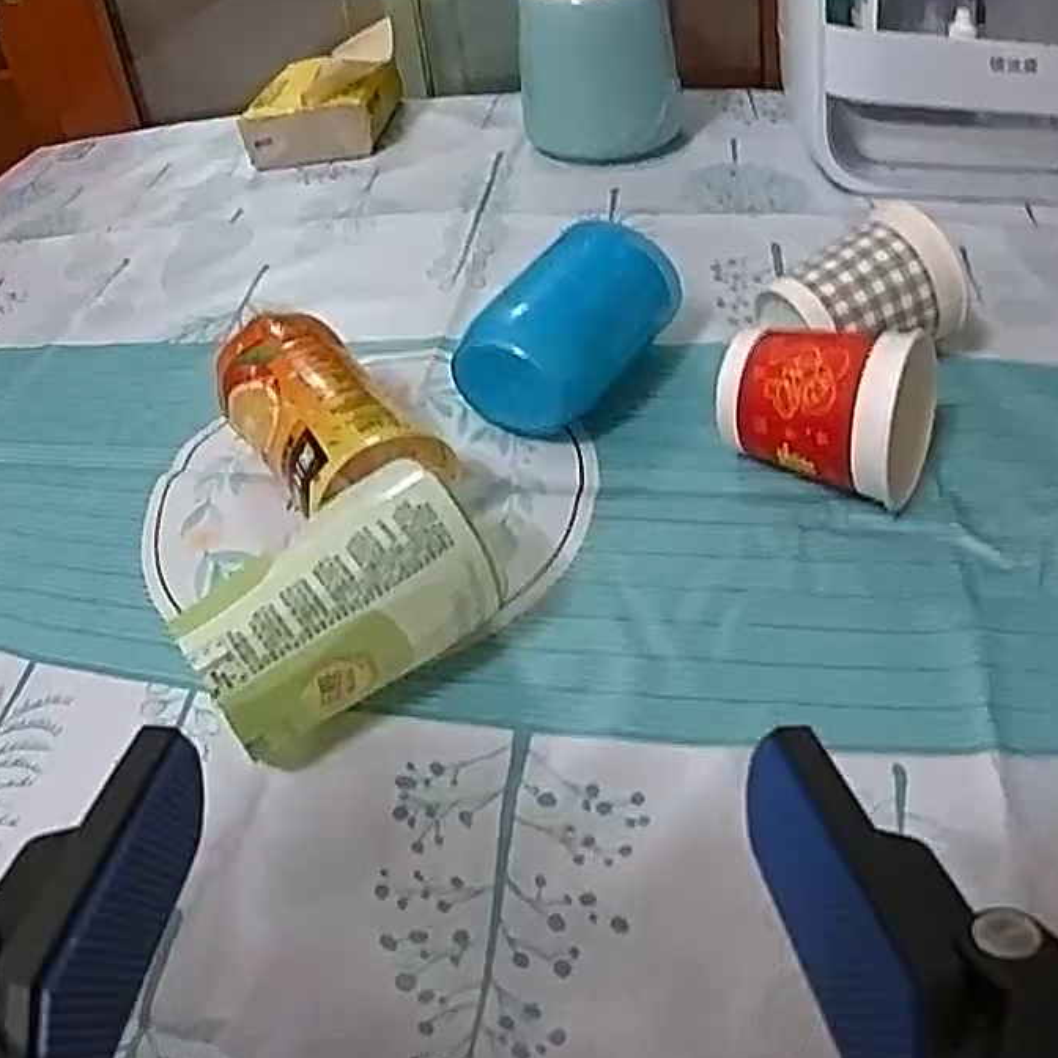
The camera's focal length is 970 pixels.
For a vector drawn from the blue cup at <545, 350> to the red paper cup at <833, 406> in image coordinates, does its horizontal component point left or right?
right
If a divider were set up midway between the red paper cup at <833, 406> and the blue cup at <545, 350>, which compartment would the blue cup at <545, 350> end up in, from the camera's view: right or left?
left
